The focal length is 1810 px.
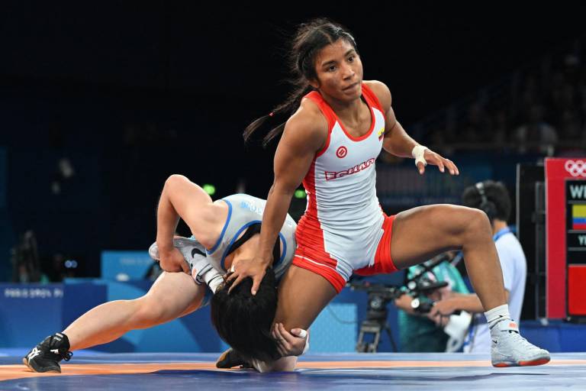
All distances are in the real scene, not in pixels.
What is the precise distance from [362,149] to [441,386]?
1484 mm

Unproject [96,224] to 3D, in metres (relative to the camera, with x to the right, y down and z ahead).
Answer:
(-2.96, 0.43, 27.28)

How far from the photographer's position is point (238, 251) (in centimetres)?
714

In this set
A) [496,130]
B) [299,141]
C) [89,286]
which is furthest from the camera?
[496,130]

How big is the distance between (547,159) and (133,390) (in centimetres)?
593

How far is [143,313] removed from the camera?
7129 millimetres

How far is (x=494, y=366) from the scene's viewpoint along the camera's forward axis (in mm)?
6598

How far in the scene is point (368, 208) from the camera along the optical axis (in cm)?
702

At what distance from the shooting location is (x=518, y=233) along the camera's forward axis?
36.6ft

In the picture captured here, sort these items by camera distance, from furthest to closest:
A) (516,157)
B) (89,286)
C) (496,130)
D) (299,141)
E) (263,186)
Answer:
(263,186)
(496,130)
(516,157)
(89,286)
(299,141)

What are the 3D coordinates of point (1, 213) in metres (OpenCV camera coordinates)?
(-4.10, 0.25, 25.47)

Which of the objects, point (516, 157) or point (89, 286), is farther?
point (516, 157)

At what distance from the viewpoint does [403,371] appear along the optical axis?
696 centimetres

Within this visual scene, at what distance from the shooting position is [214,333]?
13.1 metres

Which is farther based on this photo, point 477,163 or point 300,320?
point 477,163

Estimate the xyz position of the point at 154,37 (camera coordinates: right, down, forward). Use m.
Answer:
(-1.98, -2.26, 25.97)

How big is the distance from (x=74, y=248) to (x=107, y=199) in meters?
1.20

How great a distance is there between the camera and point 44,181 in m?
26.3

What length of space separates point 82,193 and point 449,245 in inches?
806

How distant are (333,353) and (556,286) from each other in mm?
1700

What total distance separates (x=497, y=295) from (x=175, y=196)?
52.6 inches

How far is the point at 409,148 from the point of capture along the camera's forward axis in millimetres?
7359
